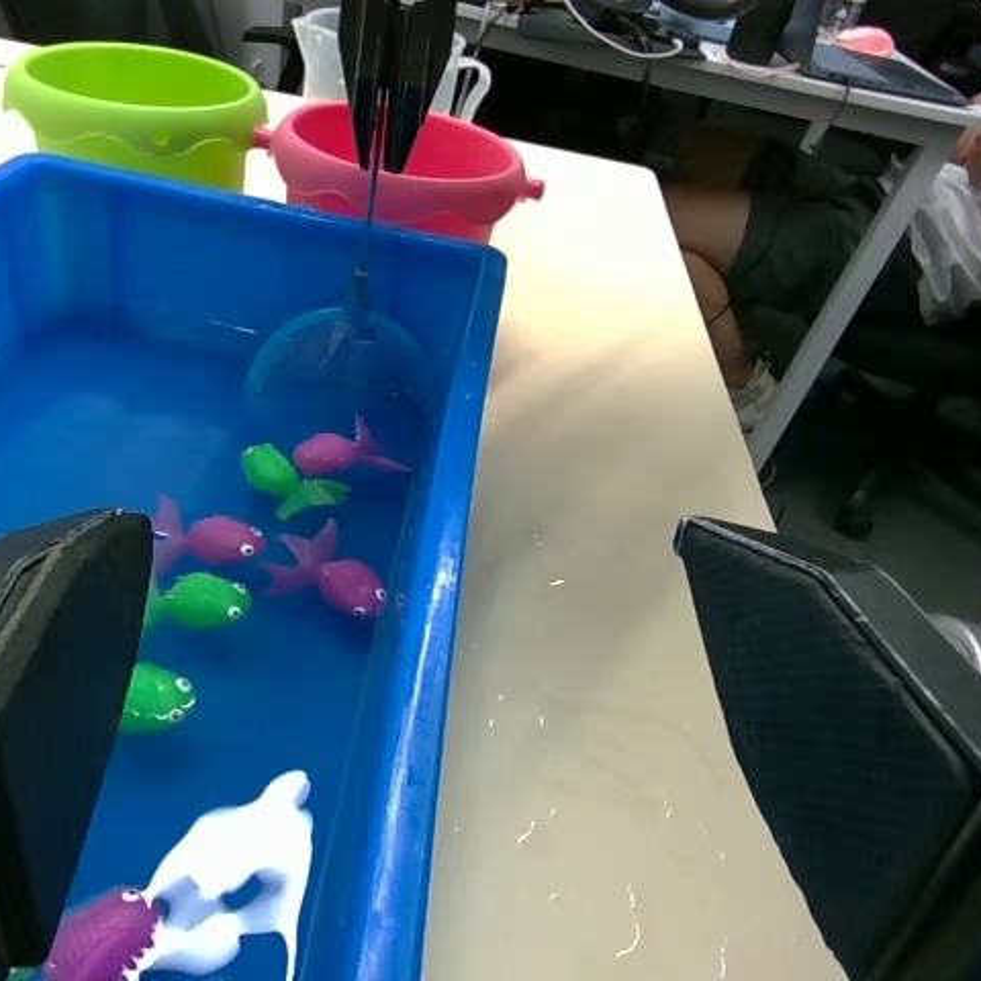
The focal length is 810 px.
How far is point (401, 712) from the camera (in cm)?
14.8
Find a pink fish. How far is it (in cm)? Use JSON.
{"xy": [348, 583], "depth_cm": 23.7}
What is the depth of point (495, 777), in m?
0.23
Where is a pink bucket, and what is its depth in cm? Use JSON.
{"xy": [466, 195], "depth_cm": 32.4}
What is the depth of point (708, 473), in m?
0.37
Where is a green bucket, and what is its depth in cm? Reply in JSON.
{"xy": [152, 111], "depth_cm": 32.9}
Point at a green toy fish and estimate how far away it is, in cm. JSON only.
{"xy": [266, 469], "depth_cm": 26.5}
